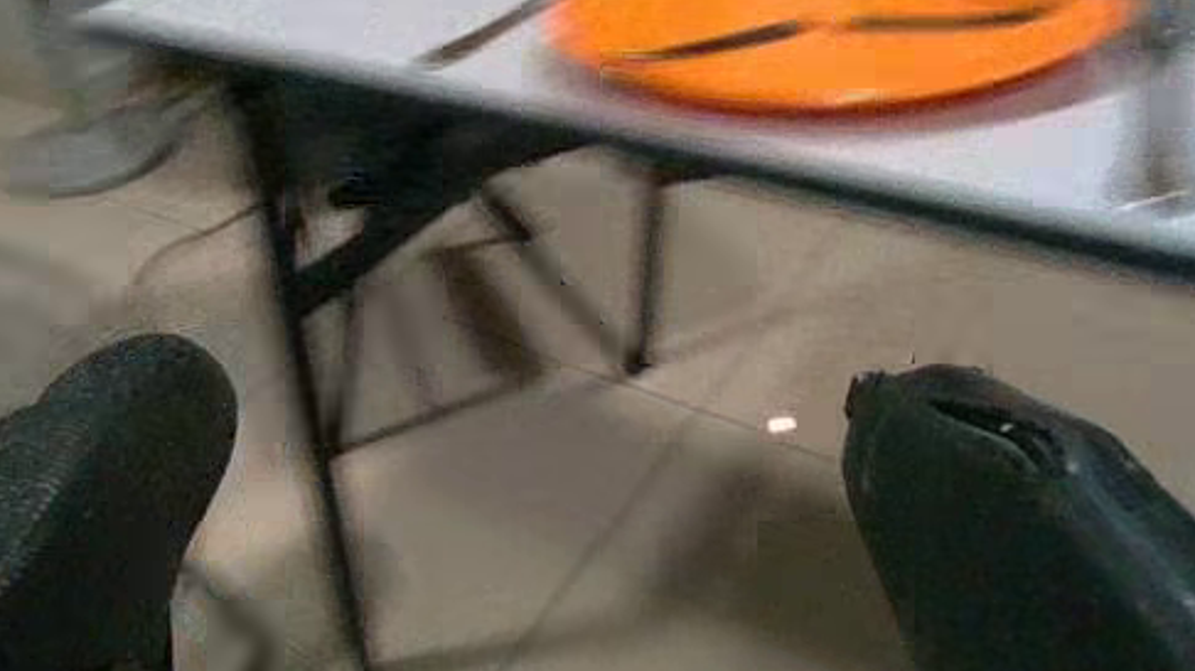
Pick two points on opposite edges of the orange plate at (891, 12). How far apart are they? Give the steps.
Actual size ≈ 23.2 cm
Edges: (554, 12), (1134, 12)
Size in the image = 1134 - 554 = 580 px
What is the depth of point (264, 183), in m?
0.68
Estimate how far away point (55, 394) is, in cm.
7.8
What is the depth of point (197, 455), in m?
0.09
